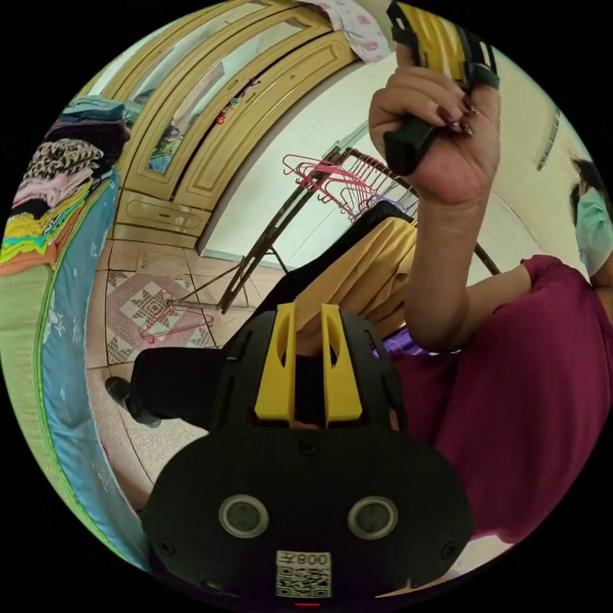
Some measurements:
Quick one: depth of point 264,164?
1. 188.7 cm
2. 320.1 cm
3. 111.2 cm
3
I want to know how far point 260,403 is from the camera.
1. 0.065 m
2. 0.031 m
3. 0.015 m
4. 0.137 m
1
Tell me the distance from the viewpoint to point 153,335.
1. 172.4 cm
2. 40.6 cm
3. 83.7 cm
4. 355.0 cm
3
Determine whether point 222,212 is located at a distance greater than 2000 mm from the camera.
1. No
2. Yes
1
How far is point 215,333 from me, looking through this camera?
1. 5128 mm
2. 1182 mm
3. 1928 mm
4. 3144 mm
2
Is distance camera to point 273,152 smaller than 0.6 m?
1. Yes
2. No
2
